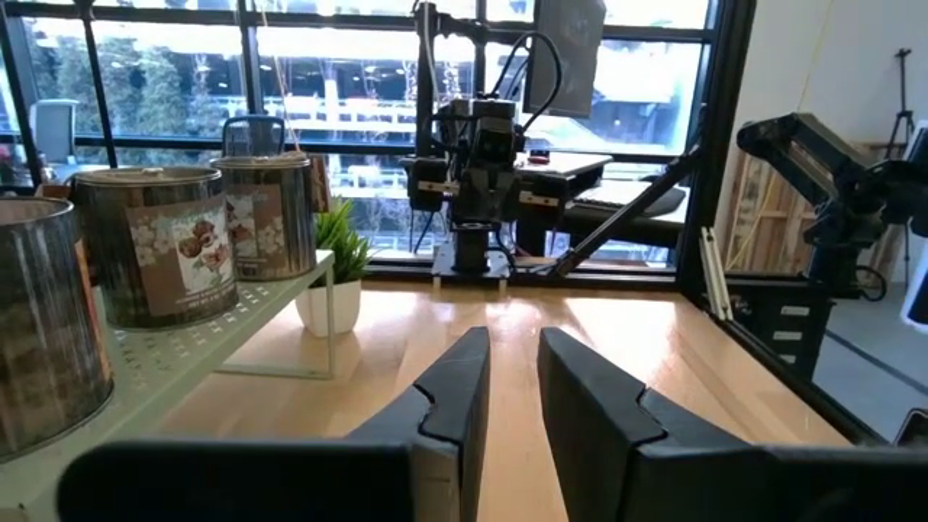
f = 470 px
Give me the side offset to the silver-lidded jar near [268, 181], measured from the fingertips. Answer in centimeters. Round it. left: 16 cm
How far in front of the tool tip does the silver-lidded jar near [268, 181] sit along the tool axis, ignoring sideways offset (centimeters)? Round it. 26 cm
